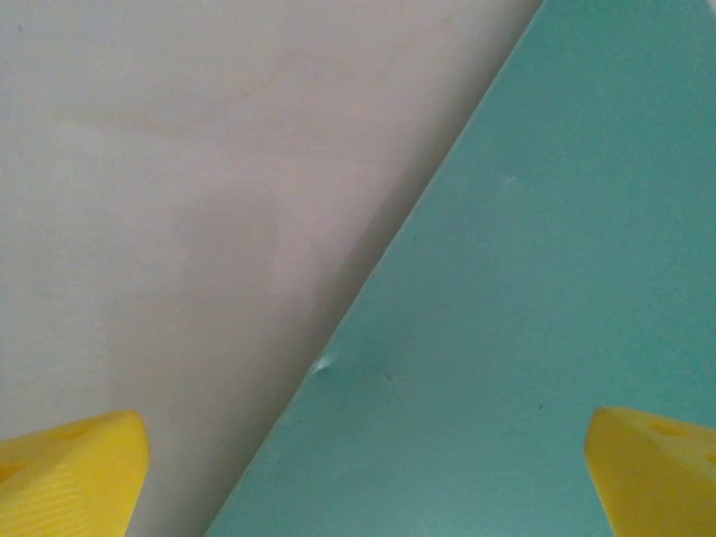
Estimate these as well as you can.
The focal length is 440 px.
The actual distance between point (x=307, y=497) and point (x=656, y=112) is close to 190 mm.
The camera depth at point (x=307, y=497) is 140 mm.
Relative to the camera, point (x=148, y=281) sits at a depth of 132 mm.
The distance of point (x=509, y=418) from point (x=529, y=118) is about 111 mm.
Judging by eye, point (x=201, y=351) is 138 mm from the camera.
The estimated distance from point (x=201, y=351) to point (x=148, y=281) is 27 mm.
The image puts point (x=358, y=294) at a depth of 139 mm.
